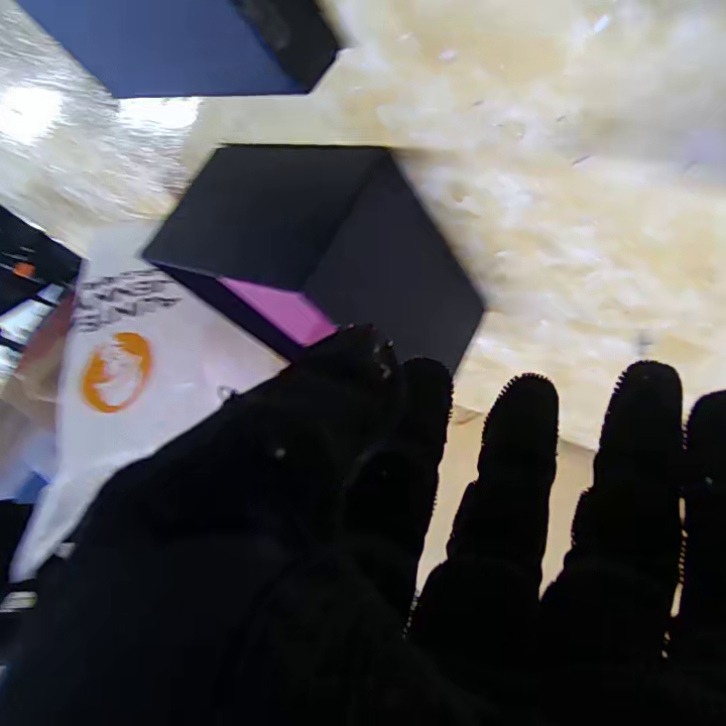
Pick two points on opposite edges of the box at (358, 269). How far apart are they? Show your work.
Real span ≈ 17.0 cm
Opposite edges: (208, 162), (466, 346)
Span in pixels = sqrt((466 - 208)^2 + (346 - 162)^2) = 317 px
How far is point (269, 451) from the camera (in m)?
0.07
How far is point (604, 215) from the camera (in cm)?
21.1
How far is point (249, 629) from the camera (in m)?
0.05
